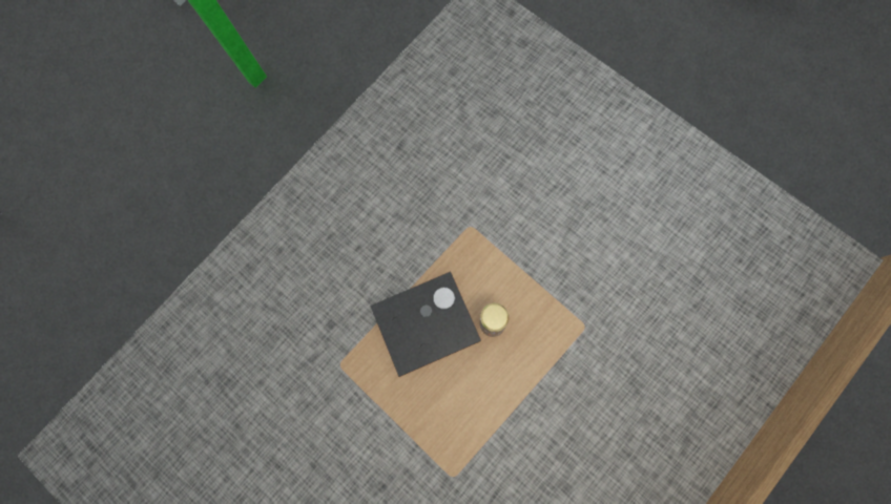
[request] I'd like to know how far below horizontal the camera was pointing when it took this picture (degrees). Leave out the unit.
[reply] 77
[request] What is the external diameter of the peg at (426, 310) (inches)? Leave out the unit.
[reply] 0.9
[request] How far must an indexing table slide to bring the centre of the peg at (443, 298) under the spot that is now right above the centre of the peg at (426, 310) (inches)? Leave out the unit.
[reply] 1.8
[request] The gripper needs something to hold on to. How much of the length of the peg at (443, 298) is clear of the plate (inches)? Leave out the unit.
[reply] 0.3
